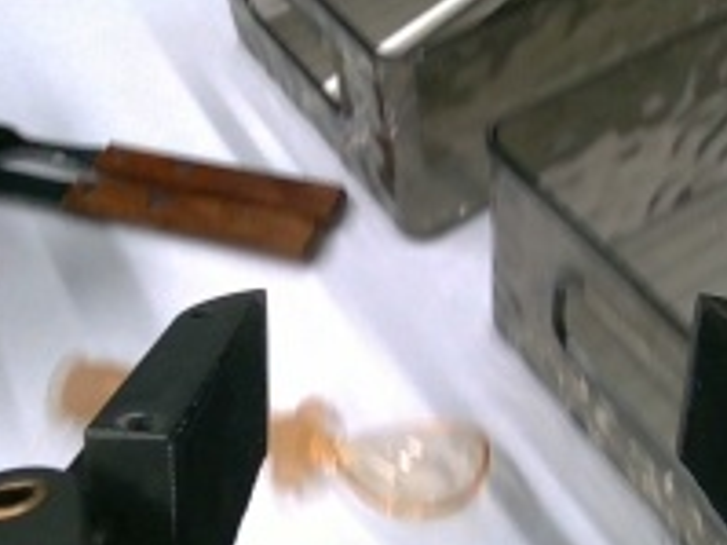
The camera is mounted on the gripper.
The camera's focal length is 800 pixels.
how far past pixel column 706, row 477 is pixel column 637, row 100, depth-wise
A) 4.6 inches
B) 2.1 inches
A) 4.6 inches
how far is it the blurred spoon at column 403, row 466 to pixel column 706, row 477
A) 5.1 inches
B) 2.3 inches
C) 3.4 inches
A) 5.1 inches
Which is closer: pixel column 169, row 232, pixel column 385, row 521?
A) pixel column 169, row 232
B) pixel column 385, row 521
B) pixel column 385, row 521
